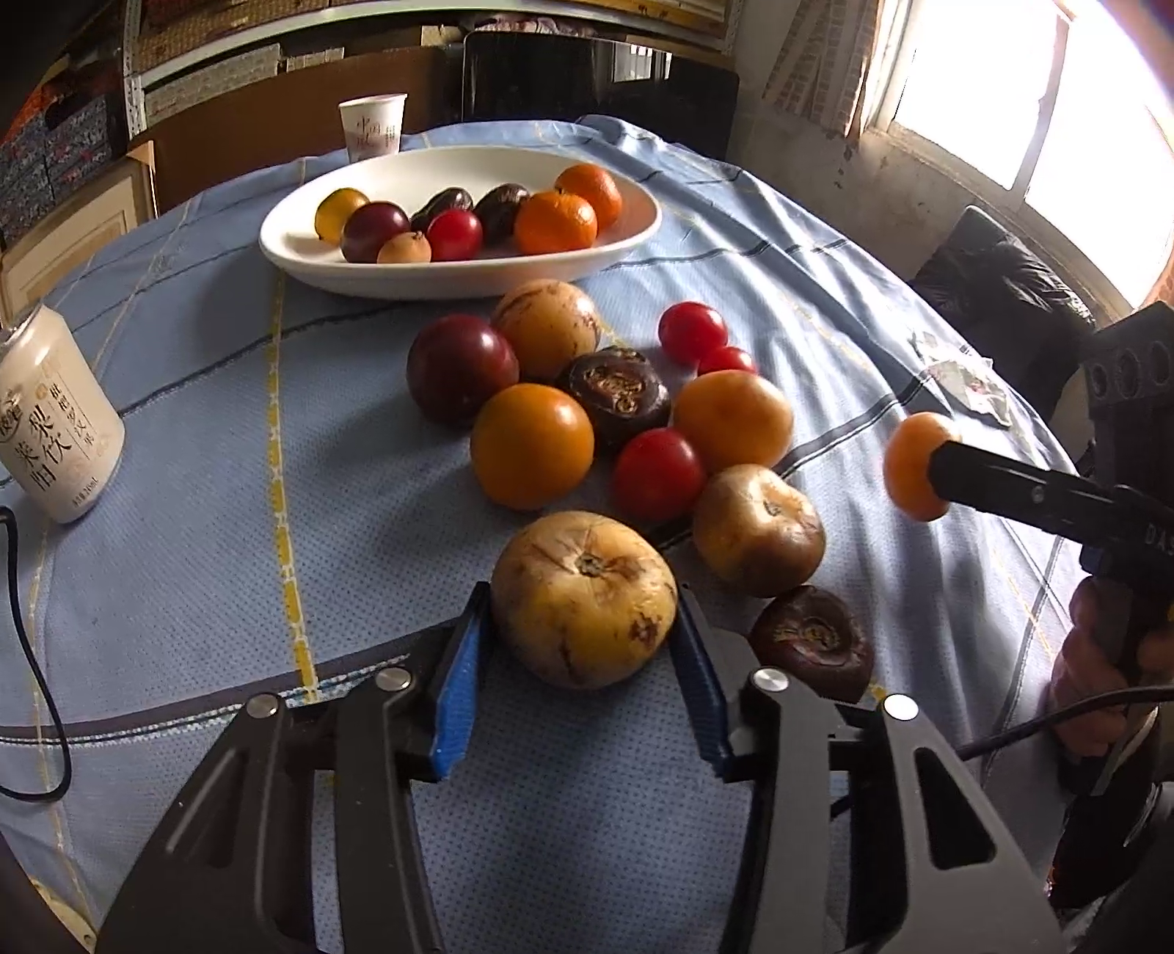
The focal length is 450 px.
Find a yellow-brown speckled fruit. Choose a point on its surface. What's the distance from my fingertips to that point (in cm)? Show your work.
Where the fingertips would meet: pixel (579, 601), depth ≈ 13.1 cm
Yellow-brown speckled fruit: pixel (584, 599), depth ≈ 9.5 cm
Forward = object depth − fingertip depth = 9.5 − 13.1 = -3.6 cm
Right of the fingertips ≈ 0.1 cm
Down from the fingertips ≈ -1.0 cm
Distance = √(forward² + right² + down²) = √((-3.6)² + 0.1² + (-1.0)²) = 3.7 cm
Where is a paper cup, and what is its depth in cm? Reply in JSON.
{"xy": [373, 129], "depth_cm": 30.8}
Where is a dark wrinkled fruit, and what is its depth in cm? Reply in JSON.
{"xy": [811, 643], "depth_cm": 11.0}
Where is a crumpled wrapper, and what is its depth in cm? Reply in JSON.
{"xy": [962, 382], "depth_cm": 24.0}
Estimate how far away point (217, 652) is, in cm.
9.9
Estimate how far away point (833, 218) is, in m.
1.150
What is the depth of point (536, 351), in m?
0.165
